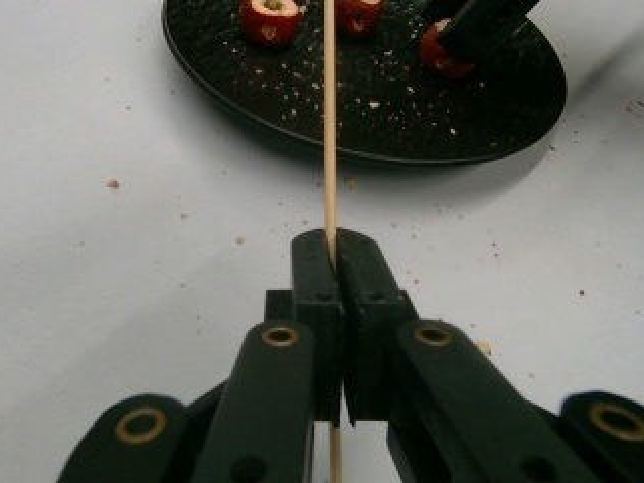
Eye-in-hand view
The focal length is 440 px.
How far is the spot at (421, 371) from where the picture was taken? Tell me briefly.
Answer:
Depth: 6.4 centimeters.
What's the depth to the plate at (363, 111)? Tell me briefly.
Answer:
Depth: 20.5 centimeters.
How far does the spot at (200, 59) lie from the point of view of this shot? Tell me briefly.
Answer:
Close to 19.1 centimeters.
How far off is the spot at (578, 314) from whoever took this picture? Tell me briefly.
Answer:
Somewhere near 17.2 centimeters.
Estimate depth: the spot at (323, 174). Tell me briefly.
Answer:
Its depth is about 19.2 centimeters.
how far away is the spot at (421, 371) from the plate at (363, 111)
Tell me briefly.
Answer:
Approximately 16.2 centimeters.
